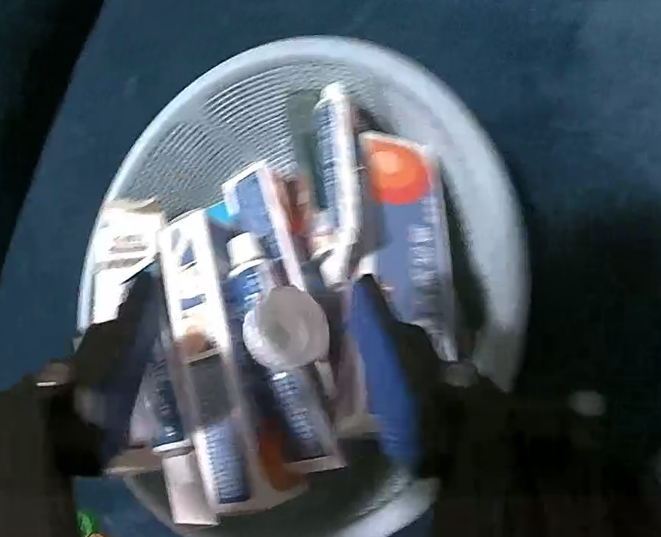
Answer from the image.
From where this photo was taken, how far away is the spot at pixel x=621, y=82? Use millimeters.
Maybe 180 millimeters.
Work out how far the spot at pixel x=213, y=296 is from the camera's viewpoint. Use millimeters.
Somewhere near 173 millimeters.
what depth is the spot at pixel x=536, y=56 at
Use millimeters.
204 millimeters or so.
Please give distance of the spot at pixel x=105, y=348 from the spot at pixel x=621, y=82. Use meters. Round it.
0.24 meters
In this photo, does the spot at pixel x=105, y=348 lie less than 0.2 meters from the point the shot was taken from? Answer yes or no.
Yes
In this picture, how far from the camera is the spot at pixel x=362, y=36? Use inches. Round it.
10 inches, roughly.
